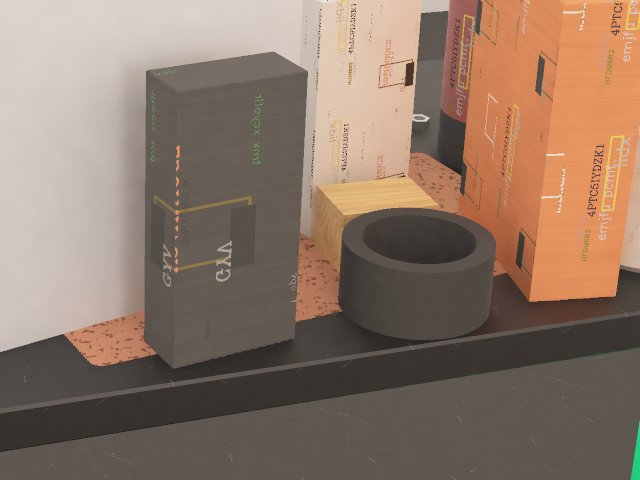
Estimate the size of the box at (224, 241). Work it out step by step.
Physical size ≈ 18.5 cm
Edges: (223, 356), (227, 58)
Size in pixels = sqrt((227 - 223)^2 + (356 - 58)^2) = 298 px
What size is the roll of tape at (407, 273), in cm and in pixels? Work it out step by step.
Physical size ≈ 9.9 cm
Edges: (340, 269), (492, 278)
Size in pixels = sqrt((492 - 340)^2 + (278 - 269)^2) = 152 px
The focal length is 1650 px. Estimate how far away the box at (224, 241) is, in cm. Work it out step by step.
Distance = focal length * physical size / size in pixels = 1650 * 18.5 / 298 = 102.4 cm
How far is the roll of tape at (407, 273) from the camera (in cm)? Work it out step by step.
Distance = focal length * physical size / size in pixels = 1650 * 9.9 / 152 = 107.5 cm
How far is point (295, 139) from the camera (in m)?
0.990
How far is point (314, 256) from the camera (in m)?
1.164
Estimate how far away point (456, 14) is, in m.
1.288
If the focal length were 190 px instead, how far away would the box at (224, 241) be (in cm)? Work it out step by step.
Distance = focal length * physical size / size in pixels = 190 * 18.5 / 298 = 11.8 cm
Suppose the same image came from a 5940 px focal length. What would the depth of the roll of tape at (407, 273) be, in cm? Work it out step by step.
Distance = focal length * physical size / size in pixels = 5940 * 9.9 / 152 = 386.9 cm
